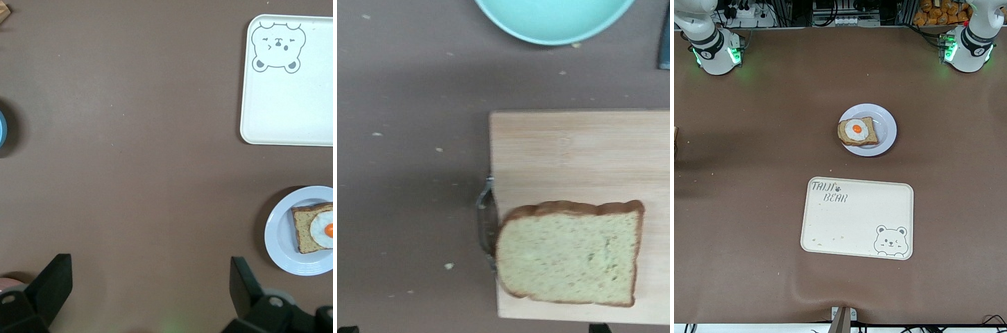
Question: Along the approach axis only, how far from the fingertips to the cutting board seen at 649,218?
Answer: 21.4 centimetres from the fingertips.

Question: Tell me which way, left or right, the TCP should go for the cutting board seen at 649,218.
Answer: The answer is right.

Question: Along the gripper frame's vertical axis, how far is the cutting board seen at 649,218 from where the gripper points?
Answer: Offset is 0.7 centimetres up.

